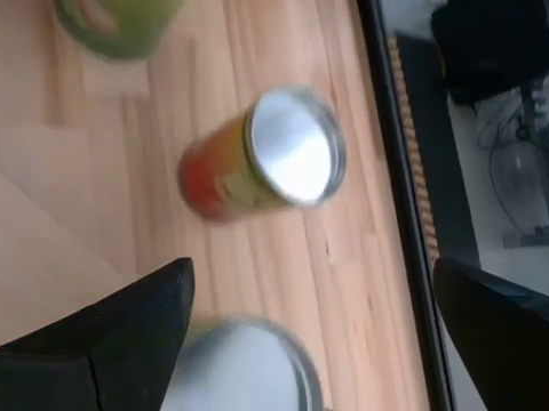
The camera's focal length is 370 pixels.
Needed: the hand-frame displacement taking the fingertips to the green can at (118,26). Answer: 0.110 metres left, 0.080 metres up and 0.144 metres forward, gripper frame.
